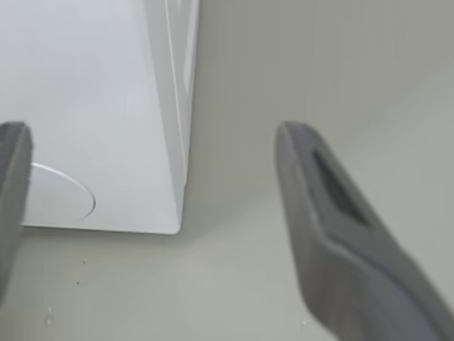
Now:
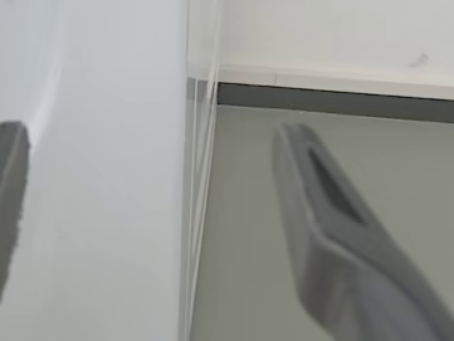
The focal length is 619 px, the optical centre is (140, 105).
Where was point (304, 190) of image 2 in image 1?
on the gripper
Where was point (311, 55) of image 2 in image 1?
out of view
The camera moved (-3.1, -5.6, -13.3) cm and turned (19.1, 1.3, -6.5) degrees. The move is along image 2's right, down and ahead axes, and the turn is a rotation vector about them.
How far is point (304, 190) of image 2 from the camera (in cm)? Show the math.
In image 1: it moves with the camera, so can't triangulate
Depth by eye ~ 9.7 cm
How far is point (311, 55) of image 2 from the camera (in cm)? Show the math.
In image 1: out of view, so can't triangulate
Depth by eye ~ 95.7 cm
